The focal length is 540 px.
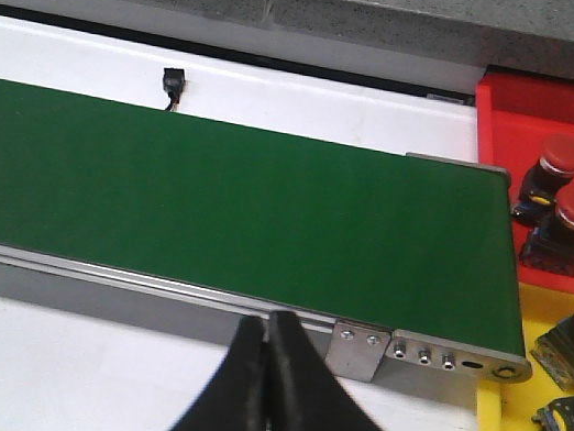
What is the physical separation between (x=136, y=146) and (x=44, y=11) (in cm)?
31.3

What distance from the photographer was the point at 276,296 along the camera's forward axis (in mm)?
327

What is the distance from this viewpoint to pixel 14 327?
375mm

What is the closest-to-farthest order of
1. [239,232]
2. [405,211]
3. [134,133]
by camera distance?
1. [239,232]
2. [405,211]
3. [134,133]

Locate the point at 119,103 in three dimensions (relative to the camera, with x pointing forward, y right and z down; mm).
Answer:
(423, -132, -88)

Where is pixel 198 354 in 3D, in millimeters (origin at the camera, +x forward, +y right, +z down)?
(375, -61, 96)

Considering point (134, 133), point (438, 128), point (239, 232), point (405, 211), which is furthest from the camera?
point (438, 128)

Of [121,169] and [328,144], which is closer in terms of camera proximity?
[121,169]

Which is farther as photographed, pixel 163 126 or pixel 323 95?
pixel 323 95

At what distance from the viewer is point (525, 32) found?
1.620 feet

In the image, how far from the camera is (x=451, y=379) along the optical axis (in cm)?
37.8

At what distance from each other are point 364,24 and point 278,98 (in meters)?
0.109

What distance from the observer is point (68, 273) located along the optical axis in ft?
1.105

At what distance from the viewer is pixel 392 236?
364mm

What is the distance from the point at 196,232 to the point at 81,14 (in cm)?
37.3

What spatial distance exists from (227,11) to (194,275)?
31.5 centimetres

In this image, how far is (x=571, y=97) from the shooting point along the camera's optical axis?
54.1 cm

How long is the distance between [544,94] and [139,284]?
1.425 ft

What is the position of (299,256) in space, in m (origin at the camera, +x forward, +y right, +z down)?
(0.347, 0.008, 0.026)

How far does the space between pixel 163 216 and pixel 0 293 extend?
0.136 meters

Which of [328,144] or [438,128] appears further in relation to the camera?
[438,128]

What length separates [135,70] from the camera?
562 mm

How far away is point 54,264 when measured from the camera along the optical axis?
1.100 ft
